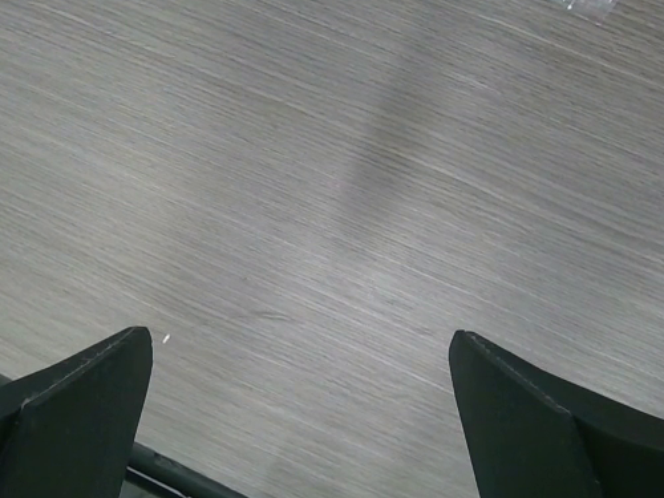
(1) Order the spot at pixel (75, 344) and the spot at pixel (525, 219) by distance to the camera: which is closest?
Solution: The spot at pixel (525, 219)
(2) need distance the spot at pixel (154, 193) to the spot at pixel (318, 124)
Solution: 12.4 cm
(3) In this picture, how far from the camera is the spot at pixel (385, 152)?
Solution: 33.5 cm
